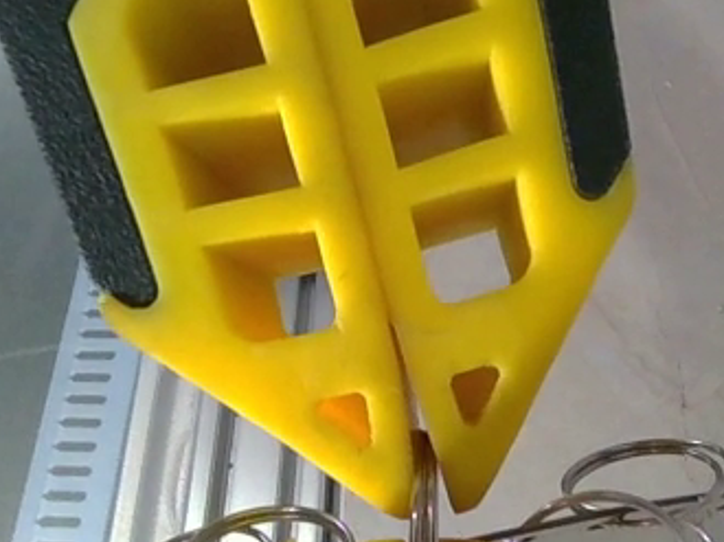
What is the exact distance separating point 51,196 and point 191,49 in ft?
1.309

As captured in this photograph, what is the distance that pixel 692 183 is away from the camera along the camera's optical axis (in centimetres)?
43.1

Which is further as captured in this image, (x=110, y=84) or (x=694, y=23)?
(x=694, y=23)

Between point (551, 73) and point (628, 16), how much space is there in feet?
1.491

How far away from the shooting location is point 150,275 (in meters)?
0.080

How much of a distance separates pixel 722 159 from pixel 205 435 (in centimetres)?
29.2

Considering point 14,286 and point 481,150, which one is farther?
point 14,286

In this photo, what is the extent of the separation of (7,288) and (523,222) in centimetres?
39.5

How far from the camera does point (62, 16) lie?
75 millimetres

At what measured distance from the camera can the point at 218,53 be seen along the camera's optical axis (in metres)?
0.084

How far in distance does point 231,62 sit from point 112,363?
341mm

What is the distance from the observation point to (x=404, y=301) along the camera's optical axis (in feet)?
0.265

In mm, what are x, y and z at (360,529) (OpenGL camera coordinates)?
(0, -108, -360)

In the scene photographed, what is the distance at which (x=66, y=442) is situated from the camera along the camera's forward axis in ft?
1.275

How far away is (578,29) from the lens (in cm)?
7.5

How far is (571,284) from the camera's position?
81mm

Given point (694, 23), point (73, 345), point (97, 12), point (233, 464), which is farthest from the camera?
point (694, 23)

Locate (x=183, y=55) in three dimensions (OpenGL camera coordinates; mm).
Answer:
(-17, 20, -81)

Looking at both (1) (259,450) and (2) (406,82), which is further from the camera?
(1) (259,450)

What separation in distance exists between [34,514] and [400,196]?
34.6 cm

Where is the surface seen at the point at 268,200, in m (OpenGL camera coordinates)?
(-0.008, 0.006, -0.079)

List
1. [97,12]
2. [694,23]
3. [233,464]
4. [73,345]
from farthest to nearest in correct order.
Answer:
[694,23]
[73,345]
[233,464]
[97,12]

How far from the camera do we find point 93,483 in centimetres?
37.8
